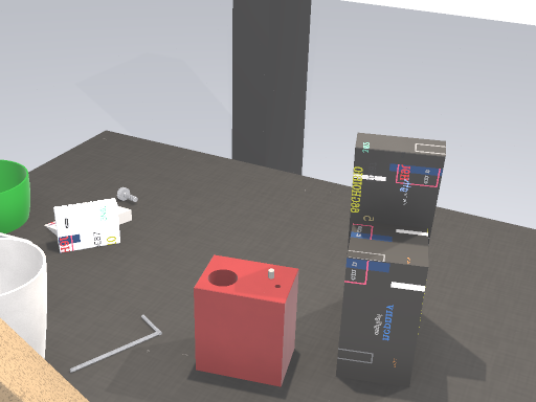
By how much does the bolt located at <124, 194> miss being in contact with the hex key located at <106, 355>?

approx. 201 mm

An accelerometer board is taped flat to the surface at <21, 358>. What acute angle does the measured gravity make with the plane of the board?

approx. 29 degrees

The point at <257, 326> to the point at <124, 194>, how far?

approx. 325 mm

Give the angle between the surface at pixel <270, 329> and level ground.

approx. 90 degrees

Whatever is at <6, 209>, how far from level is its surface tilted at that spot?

approx. 86 degrees

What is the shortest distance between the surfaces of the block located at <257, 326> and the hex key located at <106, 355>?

approx. 41 mm

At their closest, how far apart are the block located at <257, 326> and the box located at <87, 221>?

approx. 173 mm

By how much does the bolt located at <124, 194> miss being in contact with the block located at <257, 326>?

approx. 239 mm

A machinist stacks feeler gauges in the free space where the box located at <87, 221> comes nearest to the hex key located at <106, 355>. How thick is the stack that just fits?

approx. 126 mm

